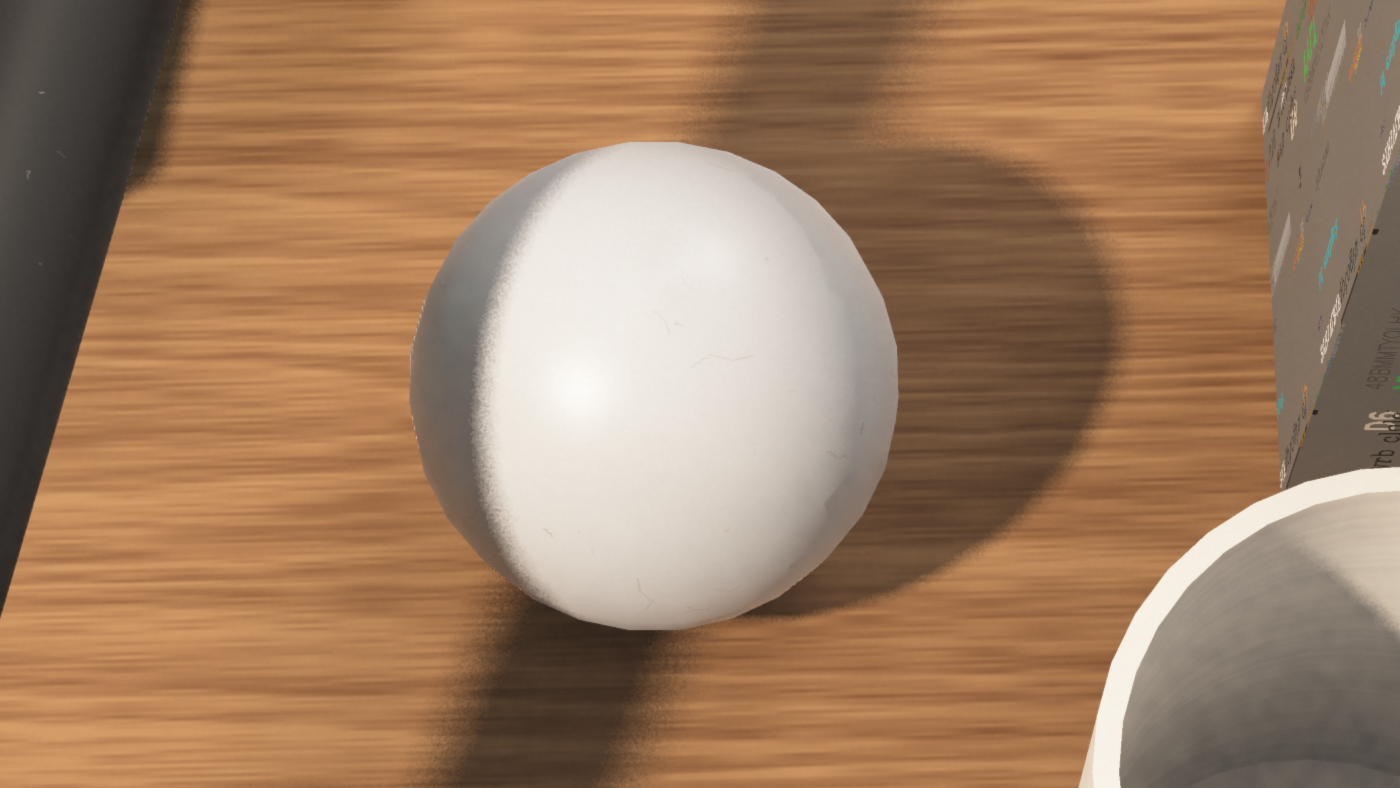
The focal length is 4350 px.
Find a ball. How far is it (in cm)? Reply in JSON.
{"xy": [653, 385], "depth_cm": 56.0}
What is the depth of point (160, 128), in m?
0.646
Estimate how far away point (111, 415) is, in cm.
62.8
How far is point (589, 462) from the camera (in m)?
0.563
